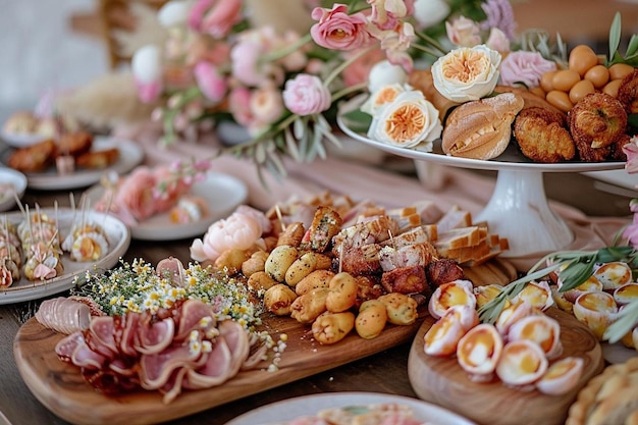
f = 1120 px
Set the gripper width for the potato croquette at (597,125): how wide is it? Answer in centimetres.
About 4.9 centimetres

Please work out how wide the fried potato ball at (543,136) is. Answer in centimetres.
About 5.9 centimetres

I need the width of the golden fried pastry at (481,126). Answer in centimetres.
About 5.3 centimetres

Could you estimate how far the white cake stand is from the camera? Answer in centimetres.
About 106.9 centimetres

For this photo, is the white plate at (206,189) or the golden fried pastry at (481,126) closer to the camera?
The golden fried pastry

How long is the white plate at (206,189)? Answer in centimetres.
About 17.2 centimetres

